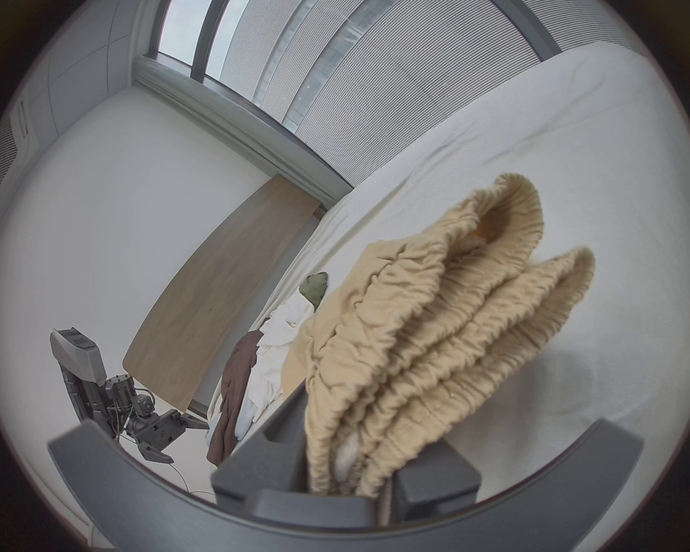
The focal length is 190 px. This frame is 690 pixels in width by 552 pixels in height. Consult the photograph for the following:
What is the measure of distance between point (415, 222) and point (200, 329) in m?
0.99

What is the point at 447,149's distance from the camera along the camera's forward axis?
0.36m

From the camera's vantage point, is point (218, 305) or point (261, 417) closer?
point (261, 417)

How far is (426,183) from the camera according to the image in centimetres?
33.4

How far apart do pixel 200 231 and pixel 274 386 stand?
3.359ft

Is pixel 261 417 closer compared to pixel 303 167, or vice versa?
pixel 261 417

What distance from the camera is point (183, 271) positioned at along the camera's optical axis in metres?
0.76

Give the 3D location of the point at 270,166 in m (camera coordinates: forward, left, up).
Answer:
(1.128, 0.513, 0.770)

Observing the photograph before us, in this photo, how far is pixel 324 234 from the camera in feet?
2.80

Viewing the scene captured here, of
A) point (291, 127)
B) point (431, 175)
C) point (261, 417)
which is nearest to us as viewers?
point (261, 417)

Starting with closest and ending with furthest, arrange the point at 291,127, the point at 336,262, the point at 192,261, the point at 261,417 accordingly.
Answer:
the point at 261,417 → the point at 336,262 → the point at 192,261 → the point at 291,127

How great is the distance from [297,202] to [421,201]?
1088 mm

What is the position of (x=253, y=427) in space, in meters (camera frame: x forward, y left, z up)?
(0.295, 0.189, -0.309)

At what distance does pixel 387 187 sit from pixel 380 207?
128 mm

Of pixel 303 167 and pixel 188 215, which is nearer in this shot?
pixel 188 215

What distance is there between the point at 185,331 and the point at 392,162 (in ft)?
4.14

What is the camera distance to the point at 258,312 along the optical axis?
91.9 cm

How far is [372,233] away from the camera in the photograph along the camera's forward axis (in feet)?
1.29

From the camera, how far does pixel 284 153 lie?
1014 millimetres

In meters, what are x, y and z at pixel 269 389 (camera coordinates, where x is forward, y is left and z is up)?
(0.302, 0.140, -0.210)

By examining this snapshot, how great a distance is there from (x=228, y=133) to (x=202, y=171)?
0.33 metres

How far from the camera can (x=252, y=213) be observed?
1027 mm

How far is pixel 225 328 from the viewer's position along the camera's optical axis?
31.71 inches
